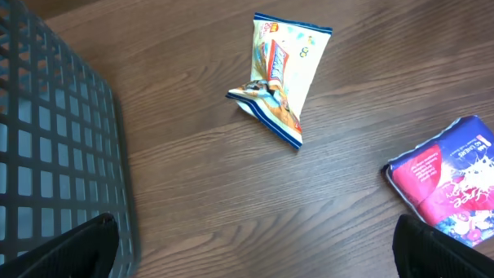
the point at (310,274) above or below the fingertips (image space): Below.
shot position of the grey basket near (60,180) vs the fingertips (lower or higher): Higher.
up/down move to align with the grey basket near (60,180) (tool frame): Down 9 centimeters.
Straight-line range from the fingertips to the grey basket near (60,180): 27 centimeters.
